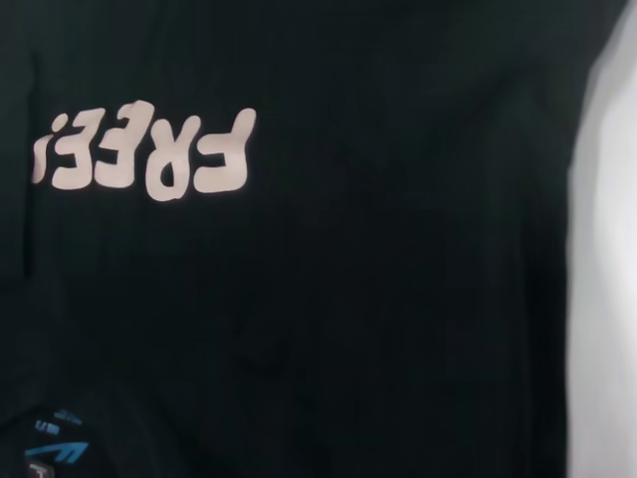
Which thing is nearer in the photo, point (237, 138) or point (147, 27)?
point (237, 138)

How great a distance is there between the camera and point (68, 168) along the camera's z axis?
0.37m

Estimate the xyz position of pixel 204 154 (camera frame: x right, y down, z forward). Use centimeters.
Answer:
(-6.4, -4.5, 32.0)

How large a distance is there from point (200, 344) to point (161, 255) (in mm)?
57

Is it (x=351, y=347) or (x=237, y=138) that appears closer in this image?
(x=351, y=347)

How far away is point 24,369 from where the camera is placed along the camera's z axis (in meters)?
0.34

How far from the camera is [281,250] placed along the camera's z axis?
0.917 feet

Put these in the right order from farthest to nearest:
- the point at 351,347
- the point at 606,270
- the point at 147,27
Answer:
the point at 147,27
the point at 351,347
the point at 606,270

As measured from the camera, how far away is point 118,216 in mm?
341

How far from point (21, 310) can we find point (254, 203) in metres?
0.17

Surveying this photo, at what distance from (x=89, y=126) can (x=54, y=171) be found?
0.04 m

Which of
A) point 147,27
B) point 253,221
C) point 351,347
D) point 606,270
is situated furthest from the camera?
point 147,27

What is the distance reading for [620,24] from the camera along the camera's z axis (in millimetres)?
232

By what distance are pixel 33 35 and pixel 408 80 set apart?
1.020 ft

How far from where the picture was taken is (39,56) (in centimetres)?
42.8

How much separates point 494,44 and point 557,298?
111 millimetres

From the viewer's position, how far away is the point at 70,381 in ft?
1.05

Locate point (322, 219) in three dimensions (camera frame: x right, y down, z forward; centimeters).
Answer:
(-0.1, -1.0, 27.3)

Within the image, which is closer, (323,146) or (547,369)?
(547,369)

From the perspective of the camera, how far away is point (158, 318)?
30.4 cm

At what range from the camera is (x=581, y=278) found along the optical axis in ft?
0.70

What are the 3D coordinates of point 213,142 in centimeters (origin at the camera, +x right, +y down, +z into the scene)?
(-5.9, -5.2, 31.9)
